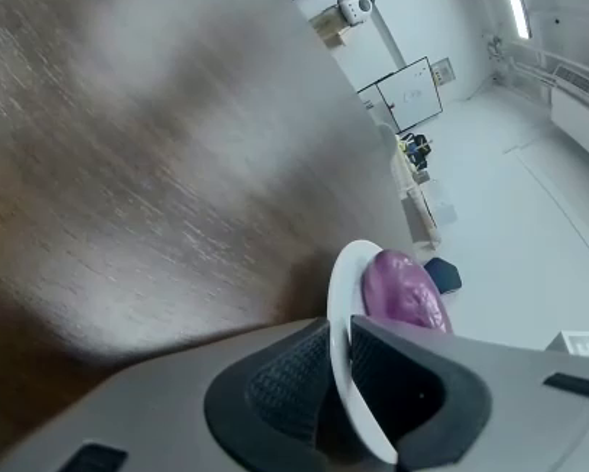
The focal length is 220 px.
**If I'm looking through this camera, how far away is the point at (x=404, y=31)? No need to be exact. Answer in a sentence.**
The camera sees the point at (x=404, y=31) at a depth of 232 cm.

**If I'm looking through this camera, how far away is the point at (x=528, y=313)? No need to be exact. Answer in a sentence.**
The camera sees the point at (x=528, y=313) at a depth of 121 cm.

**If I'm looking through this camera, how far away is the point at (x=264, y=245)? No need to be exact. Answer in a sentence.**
The camera sees the point at (x=264, y=245) at a depth of 13 cm.

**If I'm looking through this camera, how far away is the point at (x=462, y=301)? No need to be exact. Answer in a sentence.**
The camera sees the point at (x=462, y=301) at a depth of 168 cm.

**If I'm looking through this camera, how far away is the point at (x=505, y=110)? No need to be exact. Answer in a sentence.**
The camera sees the point at (x=505, y=110) at a depth of 212 cm.

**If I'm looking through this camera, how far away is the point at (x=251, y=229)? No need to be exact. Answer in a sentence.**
The camera sees the point at (x=251, y=229) at a depth of 13 cm.

